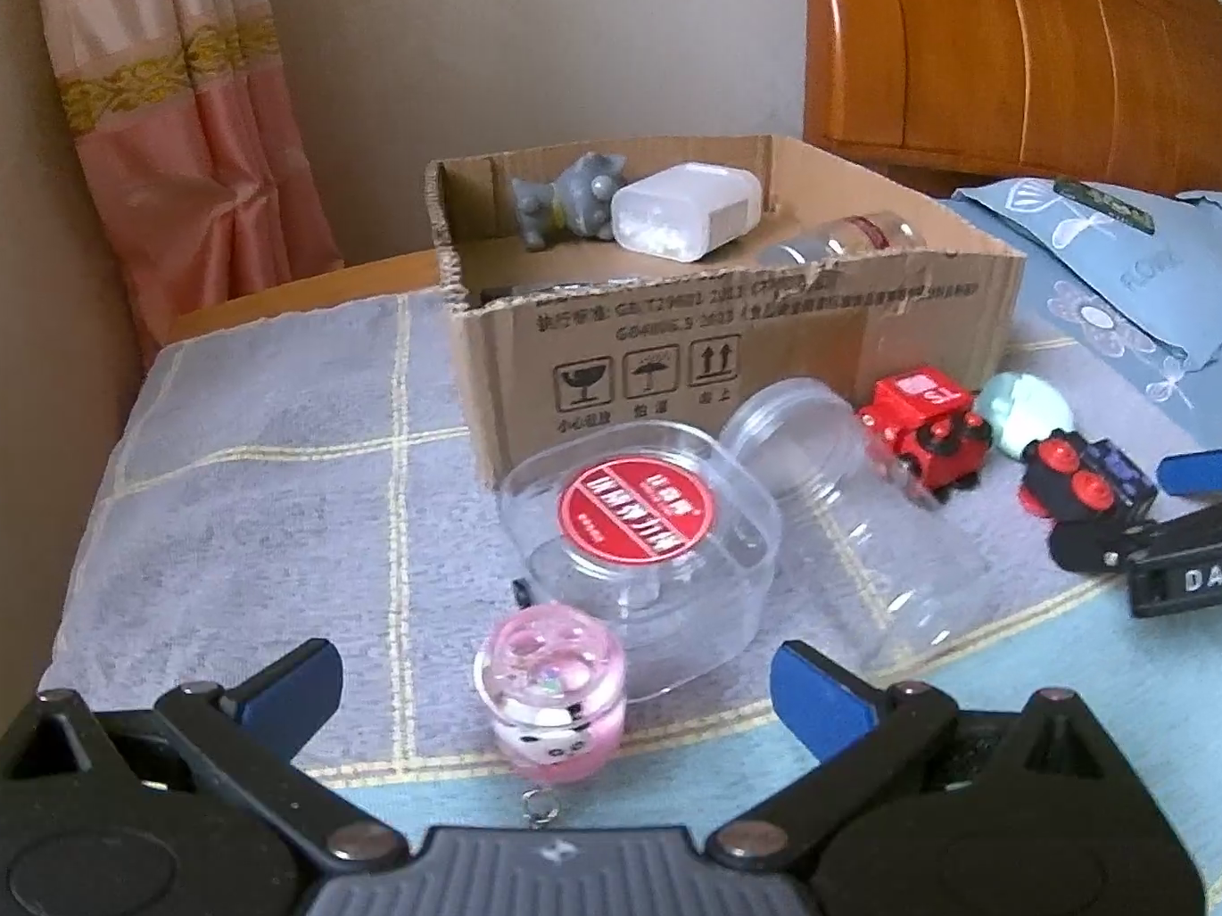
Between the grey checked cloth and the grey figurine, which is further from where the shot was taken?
the grey figurine
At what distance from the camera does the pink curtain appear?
47.1 cm
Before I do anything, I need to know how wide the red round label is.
4.5 cm
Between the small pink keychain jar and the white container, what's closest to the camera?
the small pink keychain jar
